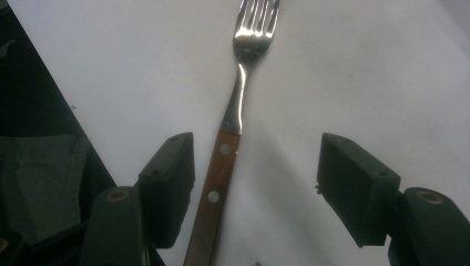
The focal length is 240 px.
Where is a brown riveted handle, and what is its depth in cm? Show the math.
Position in the image: (203, 242)
Edges: (200, 197), (224, 203)
Apparent span = √((224 - 200)² + (203 - 197)²) = 25 px
Physical span ≈ 1.4 cm
Distance from the camera = focal length · physical span / apparent span = 240 · 1.4 / 25 = 13.4 cm
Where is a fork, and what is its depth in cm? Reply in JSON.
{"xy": [255, 26], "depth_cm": 15.1}
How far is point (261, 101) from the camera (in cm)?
14.7
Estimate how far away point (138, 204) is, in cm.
6.3
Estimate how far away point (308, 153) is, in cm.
14.3
